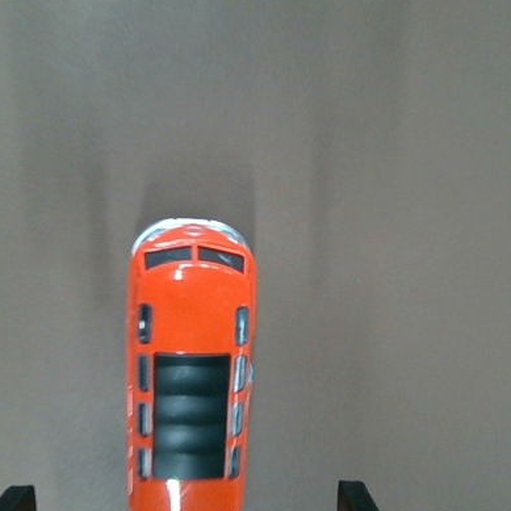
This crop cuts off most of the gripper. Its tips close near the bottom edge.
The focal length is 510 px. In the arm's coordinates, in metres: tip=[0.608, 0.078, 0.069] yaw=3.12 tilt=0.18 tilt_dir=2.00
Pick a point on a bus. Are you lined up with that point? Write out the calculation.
Bus: pixel (189, 402)
Going straight down, the gripper lands at: (188, 453)
Gap right in the image: about 0.001 m
Gap up in the image: about 0.020 m
Image right, in the arm's axes = (cos(yaw), sin(yaw)) = (cos(3.12), sin(3.12)) = (-1.000, 0.022)
Image up, in the arm's axes = (-sin(yaw), cos(yaw)) = (-0.022, -1.000)
Move = gap right * image right + gap up * image up = 0.001 * (-1.000, 0.022) + 0.020 * (-0.022, -1.000) = (-0.001, -0.020) m
Target = tip + move = (0.608, 0.078) + (-0.001, -0.020) = (0.607, 0.058) m
Length of the move = sqrt((-0.001)^2 + (-0.020)^2) = 0.02002 m
Lined up (within 0.02 m)? 0.02002 >= 0.02, so no
